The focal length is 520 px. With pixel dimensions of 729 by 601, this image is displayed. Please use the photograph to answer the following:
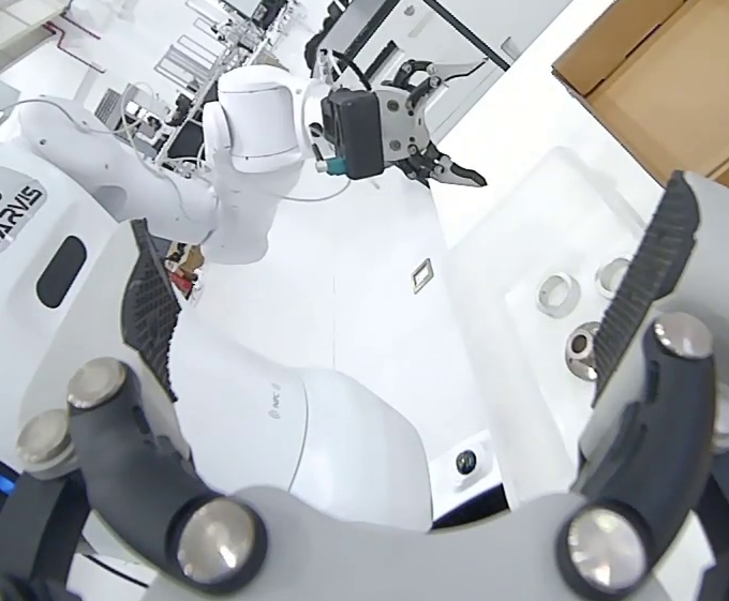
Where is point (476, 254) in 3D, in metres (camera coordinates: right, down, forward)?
(0.142, -0.060, 0.684)

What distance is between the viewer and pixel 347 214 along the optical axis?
3125 millimetres

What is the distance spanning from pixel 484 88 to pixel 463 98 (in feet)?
0.162

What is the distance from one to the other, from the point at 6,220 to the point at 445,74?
1.157 ft

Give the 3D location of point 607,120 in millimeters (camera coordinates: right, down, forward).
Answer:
(293, -217, 580)

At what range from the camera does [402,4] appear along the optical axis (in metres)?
0.896

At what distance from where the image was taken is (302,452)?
528 mm

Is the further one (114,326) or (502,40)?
(502,40)

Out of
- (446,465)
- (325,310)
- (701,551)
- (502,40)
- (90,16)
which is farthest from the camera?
(90,16)

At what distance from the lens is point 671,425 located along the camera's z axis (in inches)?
2.75

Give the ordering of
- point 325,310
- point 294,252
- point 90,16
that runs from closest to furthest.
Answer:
1. point 325,310
2. point 294,252
3. point 90,16

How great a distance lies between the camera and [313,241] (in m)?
3.341

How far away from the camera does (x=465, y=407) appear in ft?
5.305

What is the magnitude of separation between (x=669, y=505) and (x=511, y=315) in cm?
55.5

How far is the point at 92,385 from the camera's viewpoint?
8.4 cm

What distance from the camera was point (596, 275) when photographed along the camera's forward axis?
19.80 inches

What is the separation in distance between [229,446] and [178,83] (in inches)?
205.84

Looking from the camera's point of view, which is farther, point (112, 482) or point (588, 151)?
point (588, 151)

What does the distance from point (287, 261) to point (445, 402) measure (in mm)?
2062

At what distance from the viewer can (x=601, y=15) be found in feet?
1.855

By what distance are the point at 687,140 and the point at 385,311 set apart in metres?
1.840

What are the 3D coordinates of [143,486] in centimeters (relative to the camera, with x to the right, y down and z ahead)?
(-2.8, 2.3, 7.4)

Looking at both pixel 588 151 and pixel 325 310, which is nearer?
pixel 588 151
